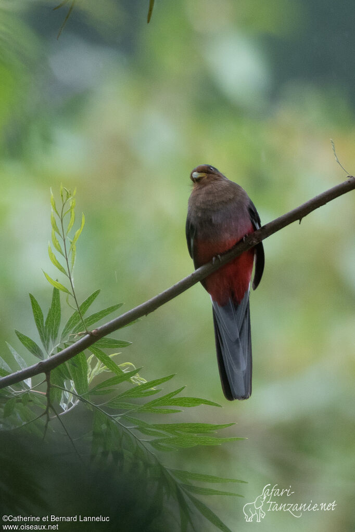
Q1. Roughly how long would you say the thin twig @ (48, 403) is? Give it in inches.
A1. 3.1

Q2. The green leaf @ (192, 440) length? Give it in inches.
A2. 4.5

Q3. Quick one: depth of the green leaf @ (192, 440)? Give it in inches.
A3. 37.4

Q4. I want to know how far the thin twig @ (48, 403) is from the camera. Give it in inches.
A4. 35.4

